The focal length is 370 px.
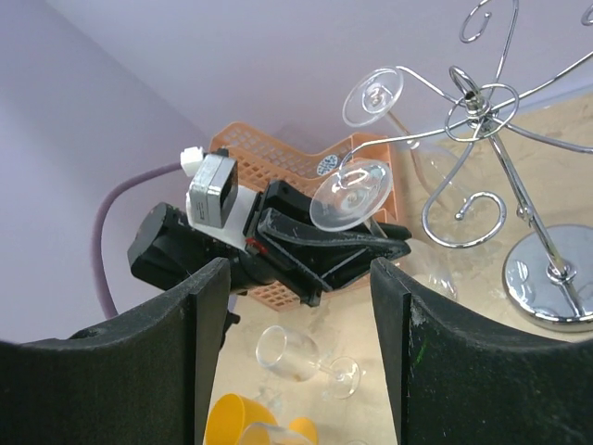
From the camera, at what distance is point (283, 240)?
28.9 cm

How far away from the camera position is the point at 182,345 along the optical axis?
0.092 meters

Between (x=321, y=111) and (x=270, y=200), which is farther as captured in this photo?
(x=321, y=111)

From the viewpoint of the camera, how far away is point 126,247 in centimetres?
78.1

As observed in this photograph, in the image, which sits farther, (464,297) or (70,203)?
(70,203)

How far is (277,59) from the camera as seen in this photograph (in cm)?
72.5

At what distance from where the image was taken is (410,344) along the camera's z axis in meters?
0.095

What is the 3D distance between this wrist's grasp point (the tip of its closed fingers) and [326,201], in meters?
0.143

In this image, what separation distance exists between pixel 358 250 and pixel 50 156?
688mm

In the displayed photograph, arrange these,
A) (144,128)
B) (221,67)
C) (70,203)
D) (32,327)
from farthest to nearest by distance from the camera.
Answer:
(144,128)
(221,67)
(70,203)
(32,327)

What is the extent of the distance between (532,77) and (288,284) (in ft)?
1.966

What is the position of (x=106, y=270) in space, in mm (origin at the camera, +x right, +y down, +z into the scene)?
(-403, 88, 741)

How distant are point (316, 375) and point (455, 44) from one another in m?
0.623

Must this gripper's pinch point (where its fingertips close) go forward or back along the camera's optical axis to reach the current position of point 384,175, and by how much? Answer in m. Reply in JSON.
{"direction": "forward", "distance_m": 0.115}

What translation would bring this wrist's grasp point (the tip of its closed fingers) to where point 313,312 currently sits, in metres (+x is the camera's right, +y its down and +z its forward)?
(0.023, 0.157, 0.586)

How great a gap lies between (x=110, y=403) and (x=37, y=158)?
800 mm

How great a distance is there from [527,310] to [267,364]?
0.354 metres

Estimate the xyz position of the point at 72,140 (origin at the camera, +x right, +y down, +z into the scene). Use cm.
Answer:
(-47.0, -17.8, 73.5)

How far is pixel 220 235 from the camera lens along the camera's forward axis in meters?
0.284

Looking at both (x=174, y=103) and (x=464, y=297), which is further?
(x=174, y=103)

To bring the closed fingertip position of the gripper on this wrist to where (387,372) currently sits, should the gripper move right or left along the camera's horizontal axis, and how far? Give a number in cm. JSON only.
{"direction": "right", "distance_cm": 3.0}

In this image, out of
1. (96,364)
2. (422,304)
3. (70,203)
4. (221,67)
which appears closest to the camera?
(96,364)

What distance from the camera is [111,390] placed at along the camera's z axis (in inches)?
2.32

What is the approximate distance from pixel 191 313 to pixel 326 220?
7.44 inches

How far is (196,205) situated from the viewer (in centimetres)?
26.1

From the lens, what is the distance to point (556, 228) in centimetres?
49.6

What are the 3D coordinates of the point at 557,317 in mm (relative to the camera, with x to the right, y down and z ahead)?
(315, 111, 445)
